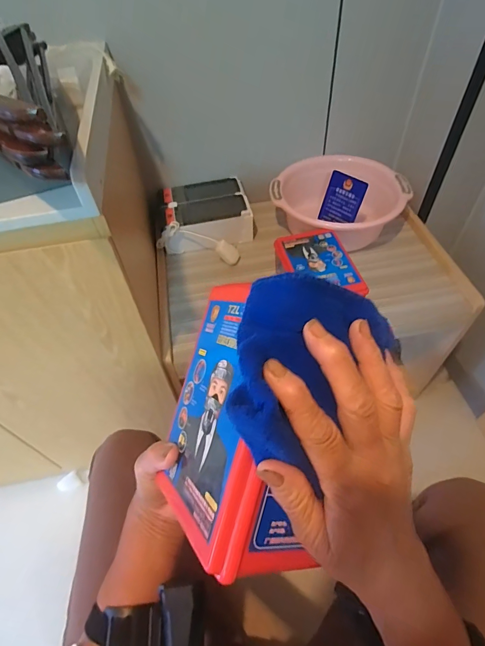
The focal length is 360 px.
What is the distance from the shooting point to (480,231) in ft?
3.149

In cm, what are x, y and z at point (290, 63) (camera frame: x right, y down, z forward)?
(11.1, -60.4, 83.0)

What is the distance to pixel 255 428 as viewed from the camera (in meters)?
0.206

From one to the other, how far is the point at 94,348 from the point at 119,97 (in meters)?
0.524

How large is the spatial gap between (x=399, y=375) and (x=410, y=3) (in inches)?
36.10

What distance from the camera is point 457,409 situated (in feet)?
3.719

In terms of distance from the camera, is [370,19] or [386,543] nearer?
[386,543]

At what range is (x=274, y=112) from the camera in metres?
0.893

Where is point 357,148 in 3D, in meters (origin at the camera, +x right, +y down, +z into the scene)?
(0.310, -0.473, 0.967)

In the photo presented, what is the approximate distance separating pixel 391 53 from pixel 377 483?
98.8cm

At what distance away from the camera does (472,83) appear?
2.360 ft

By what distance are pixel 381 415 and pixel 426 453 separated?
1.192m

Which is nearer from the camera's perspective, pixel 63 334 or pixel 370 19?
pixel 63 334

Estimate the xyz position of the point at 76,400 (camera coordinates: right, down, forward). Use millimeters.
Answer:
(-339, 158, 731)

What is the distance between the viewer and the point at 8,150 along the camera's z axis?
0.322 m

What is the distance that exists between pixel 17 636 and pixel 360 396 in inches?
45.32

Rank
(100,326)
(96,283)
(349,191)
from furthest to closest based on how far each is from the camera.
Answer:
(349,191)
(100,326)
(96,283)

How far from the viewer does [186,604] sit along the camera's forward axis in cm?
31.2

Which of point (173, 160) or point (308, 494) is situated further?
point (173, 160)

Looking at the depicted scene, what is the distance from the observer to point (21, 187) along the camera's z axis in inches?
16.53

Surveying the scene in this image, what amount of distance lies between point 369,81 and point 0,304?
93.7 cm

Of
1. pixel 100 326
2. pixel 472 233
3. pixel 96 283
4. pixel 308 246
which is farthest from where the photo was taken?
pixel 472 233

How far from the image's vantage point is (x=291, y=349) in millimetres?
216
